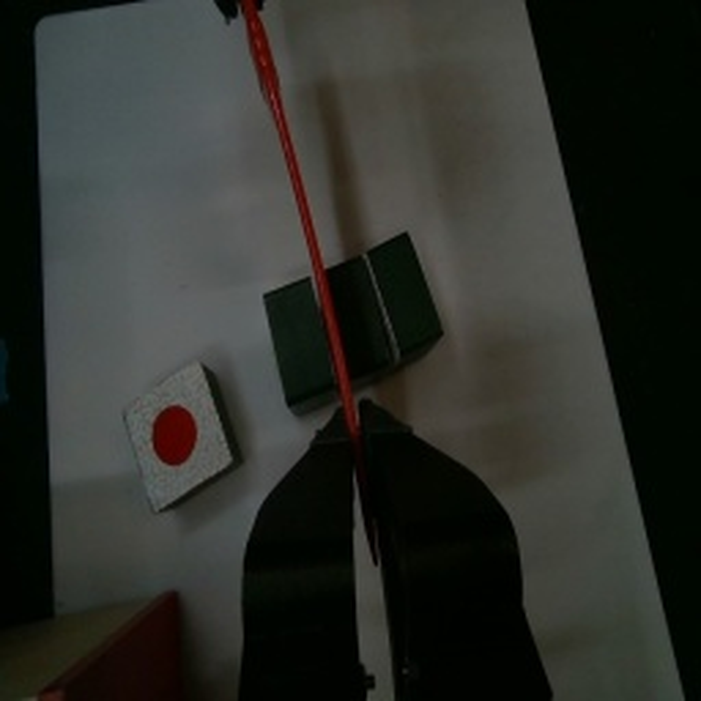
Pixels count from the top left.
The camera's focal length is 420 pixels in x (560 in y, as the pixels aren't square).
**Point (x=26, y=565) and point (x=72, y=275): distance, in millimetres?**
They're about 91 mm apart.

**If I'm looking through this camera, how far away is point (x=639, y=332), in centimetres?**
About 18.5 cm.

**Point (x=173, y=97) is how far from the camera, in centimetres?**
It's roughly 20.2 cm from the lens.

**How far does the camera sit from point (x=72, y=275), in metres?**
0.186 m from the camera.

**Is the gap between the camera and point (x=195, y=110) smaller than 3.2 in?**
No

